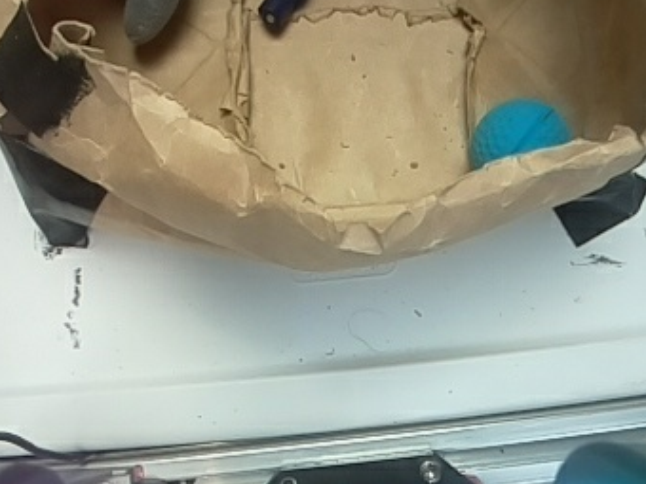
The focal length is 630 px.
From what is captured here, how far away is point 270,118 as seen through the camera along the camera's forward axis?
11.39 inches

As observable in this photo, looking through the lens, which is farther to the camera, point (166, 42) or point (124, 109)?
point (166, 42)

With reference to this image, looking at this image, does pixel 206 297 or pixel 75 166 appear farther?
pixel 206 297

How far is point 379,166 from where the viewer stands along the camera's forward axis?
29.0 cm

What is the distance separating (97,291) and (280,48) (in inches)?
5.51

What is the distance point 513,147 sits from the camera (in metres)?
0.253

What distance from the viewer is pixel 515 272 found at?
28.6cm

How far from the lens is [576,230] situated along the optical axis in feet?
0.935

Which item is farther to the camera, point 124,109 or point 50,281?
point 50,281

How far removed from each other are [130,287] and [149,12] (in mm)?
120

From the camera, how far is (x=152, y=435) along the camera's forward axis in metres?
0.274

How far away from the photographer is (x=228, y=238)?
17.4 centimetres

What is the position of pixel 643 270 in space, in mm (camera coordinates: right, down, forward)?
(146, 13, 287)

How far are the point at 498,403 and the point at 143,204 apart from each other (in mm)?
184

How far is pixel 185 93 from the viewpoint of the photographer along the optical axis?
0.287 meters

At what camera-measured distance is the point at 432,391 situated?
0.915ft

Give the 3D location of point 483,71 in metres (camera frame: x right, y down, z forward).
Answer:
(0.074, -0.079, 0.295)

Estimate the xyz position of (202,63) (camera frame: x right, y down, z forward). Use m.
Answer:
(-0.055, -0.082, 0.289)

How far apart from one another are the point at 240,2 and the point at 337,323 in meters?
0.154

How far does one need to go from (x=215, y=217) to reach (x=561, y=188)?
3.60 inches

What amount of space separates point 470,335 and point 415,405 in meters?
0.040
